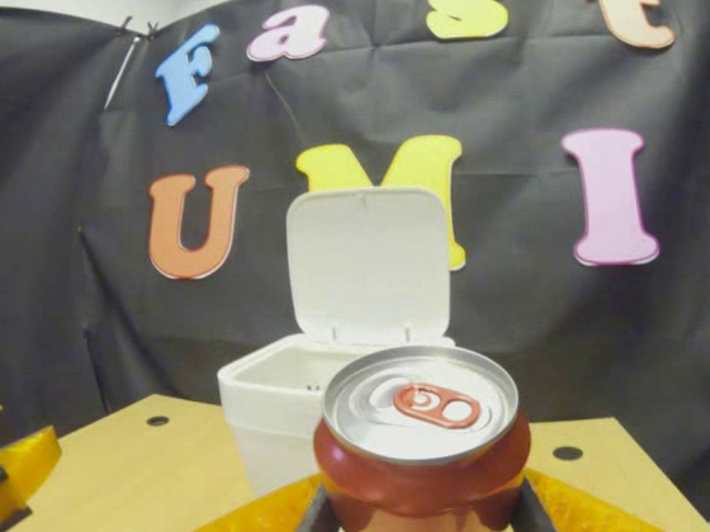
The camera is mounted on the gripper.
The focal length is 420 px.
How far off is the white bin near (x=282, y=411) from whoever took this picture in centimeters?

Close to 30.2 cm.

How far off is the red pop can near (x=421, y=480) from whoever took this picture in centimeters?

Close to 8.5 cm.

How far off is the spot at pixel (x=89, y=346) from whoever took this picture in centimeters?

Close to 98.8 cm.

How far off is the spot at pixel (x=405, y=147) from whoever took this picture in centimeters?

Close to 80.2 cm.

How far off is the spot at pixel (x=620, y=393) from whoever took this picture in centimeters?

Close to 64.5 cm.

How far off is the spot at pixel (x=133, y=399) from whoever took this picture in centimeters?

Close to 102.4 cm.

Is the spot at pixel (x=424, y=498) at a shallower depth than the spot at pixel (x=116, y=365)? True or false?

True

